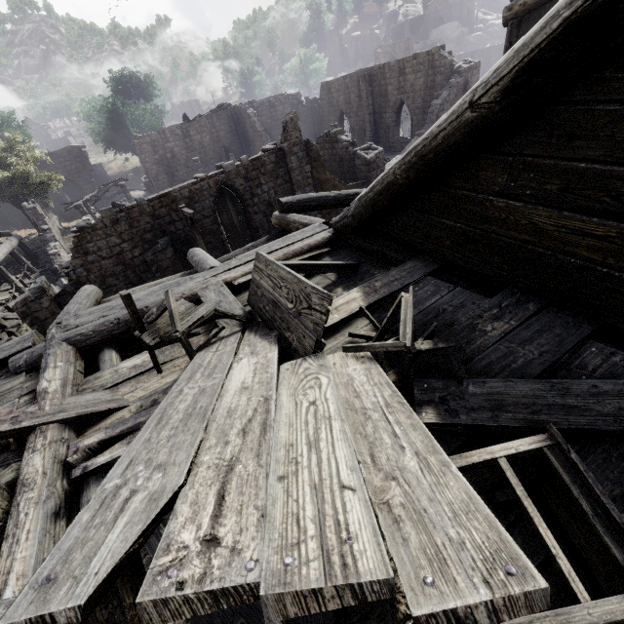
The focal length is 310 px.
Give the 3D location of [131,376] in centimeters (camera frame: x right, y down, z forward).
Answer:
(-205, 73, 353)

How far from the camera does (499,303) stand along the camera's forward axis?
2.96 meters

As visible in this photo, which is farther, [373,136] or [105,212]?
[373,136]

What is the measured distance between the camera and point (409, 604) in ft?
2.77

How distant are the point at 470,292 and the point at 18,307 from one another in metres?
16.9

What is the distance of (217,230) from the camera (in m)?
16.6

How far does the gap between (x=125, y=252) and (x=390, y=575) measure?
16.8 meters

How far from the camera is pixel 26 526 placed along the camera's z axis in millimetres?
2193

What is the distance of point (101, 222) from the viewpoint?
13688 mm

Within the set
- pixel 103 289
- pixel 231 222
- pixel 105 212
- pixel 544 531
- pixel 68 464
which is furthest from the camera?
pixel 231 222

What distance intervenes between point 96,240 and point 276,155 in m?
9.73

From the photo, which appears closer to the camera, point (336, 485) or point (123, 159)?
point (336, 485)

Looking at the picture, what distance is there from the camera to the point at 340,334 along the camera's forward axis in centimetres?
316

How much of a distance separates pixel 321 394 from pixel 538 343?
1.85m

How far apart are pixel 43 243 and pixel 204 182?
1826cm

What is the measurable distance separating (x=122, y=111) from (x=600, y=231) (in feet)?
157

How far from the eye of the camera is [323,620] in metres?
1.47

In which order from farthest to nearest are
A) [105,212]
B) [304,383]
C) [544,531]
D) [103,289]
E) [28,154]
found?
[28,154], [103,289], [105,212], [304,383], [544,531]

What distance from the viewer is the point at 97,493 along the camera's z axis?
1.24m

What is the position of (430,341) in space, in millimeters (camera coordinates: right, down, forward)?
(841, 211, 2215)

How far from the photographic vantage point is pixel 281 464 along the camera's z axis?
1.31 metres

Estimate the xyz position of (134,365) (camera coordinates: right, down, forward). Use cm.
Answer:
(-211, 63, 369)
